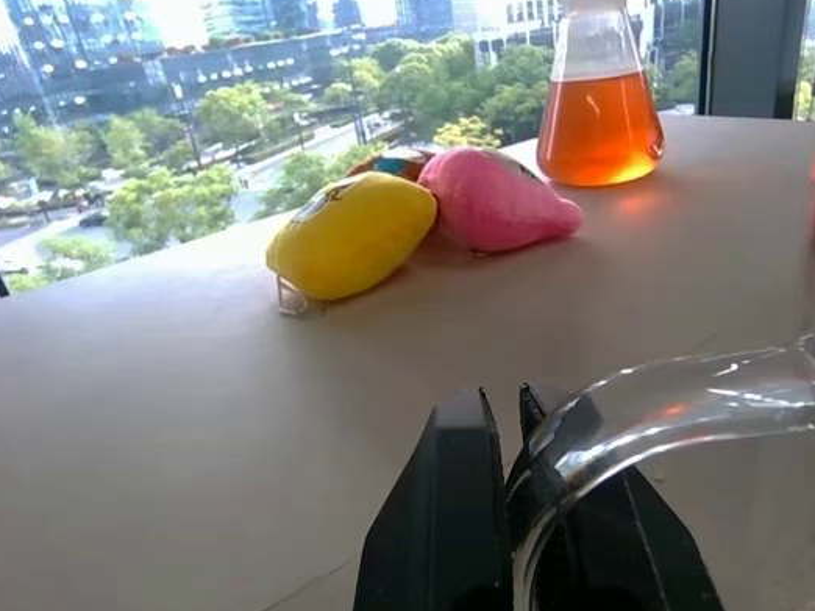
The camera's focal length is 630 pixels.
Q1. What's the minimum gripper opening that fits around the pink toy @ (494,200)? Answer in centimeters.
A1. 5.7 centimeters

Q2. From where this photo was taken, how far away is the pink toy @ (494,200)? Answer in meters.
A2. 0.360 meters

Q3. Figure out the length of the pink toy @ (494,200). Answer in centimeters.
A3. 8.4 centimeters

